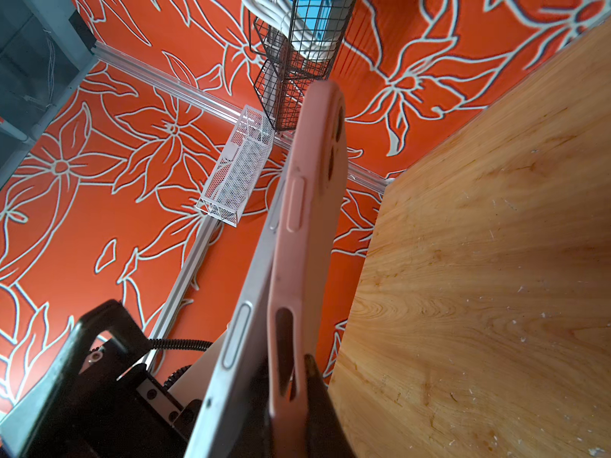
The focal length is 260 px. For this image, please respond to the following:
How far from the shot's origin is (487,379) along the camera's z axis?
27.3 centimetres

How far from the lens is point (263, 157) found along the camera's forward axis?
2.170 feet

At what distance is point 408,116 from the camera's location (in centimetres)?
56.1

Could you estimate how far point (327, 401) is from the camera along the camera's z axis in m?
0.07

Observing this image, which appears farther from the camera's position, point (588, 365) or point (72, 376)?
point (588, 365)

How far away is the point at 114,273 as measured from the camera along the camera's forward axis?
620mm

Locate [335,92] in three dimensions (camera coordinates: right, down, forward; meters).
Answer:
(0.010, -0.042, 0.085)

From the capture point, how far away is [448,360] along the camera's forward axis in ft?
1.07

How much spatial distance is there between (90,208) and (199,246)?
301mm

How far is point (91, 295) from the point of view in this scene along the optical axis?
1.968 feet

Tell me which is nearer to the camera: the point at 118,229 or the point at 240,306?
the point at 240,306

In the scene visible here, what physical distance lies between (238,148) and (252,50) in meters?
0.19

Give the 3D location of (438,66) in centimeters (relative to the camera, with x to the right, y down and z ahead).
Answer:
(22.5, -26.1, 44.8)

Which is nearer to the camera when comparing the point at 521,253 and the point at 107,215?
the point at 521,253

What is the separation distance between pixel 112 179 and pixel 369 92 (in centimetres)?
68.6

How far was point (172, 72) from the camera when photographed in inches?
28.02

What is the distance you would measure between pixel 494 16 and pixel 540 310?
36.5cm

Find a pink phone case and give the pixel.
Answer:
(309, 238)
